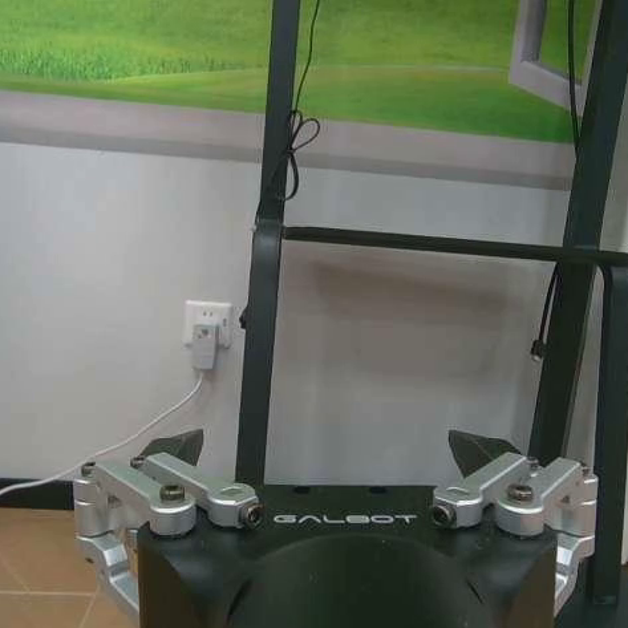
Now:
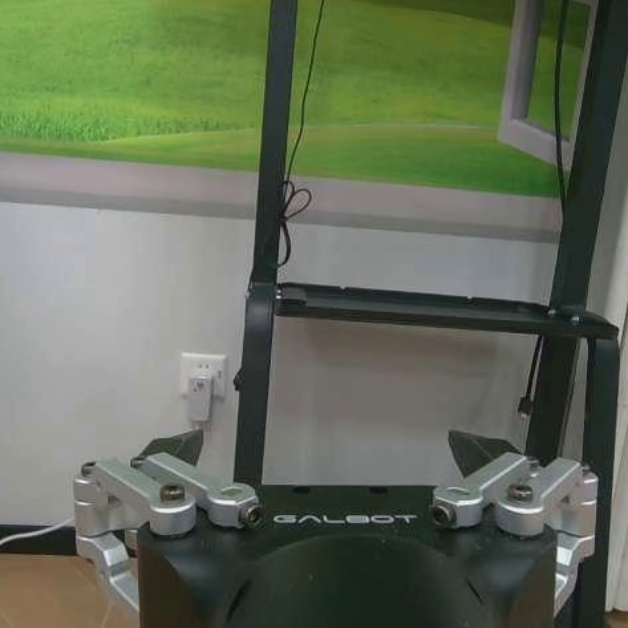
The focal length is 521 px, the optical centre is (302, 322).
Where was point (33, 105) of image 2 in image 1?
[35, 42]
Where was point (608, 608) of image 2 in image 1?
[623, 562]
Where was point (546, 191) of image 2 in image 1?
[558, 137]
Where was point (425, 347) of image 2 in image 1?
[434, 296]
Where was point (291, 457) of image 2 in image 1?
[297, 410]
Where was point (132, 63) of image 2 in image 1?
out of view
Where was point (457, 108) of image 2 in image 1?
[467, 49]
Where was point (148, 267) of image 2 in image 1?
[151, 211]
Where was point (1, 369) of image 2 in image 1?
[2, 317]
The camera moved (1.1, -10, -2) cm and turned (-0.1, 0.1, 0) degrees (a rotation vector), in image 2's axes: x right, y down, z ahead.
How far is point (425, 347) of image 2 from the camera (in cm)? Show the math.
Same point in image 1: (434, 296)
Lens distortion: small
Corrected for the turn = (434, 296) rotated by (0.1, -0.1, 0) degrees = (433, 295)
Disparity in y = 295 − 347 = -52 px
Pixels from centre = 295 − 322 = -27 px
Depth = (focal length × move down − pixels from centre × move ahead) ÷ disparity = (521 × (-10) − (-27) × (-2)) ÷ (-52) = (-5210 − 54) ÷ (-52) = -5264 ÷ (-52) = 101.2 cm
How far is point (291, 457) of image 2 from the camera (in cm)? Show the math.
Same point in image 1: (297, 410)
Lens distortion: small
Corrected for the turn = (297, 410) rotated by (0.1, -0.1, 0) degrees = (296, 409)
Disparity in y = 409 − 457 = -48 px
Pixels from centre = 409 − 322 = 87 px
Depth = (focal length × move down − pixels from centre × move ahead) ÷ disparity = (521 × (-10) − 87 × (-2)) ÷ (-48) = (-5210 − (-174)) ÷ (-48) = -5036 ÷ (-48) = 104.9 cm
